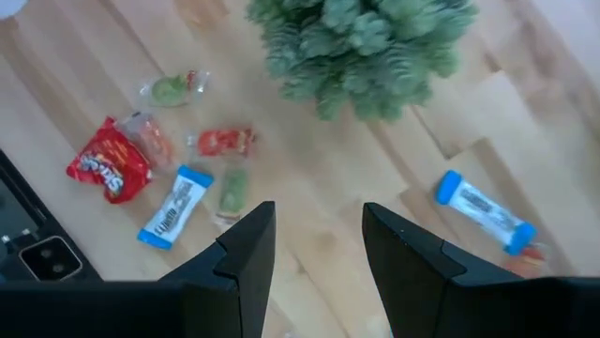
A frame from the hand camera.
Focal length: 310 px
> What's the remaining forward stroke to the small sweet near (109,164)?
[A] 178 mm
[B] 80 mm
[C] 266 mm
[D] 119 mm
[A] 178 mm
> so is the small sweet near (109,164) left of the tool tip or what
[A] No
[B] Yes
[B] Yes
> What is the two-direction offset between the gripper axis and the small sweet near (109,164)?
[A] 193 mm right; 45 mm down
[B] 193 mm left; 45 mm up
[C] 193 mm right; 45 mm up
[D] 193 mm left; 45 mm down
[D] 193 mm left; 45 mm down
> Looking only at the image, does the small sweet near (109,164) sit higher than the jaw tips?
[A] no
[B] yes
[B] yes
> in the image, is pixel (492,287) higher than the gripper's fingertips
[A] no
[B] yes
[A] no
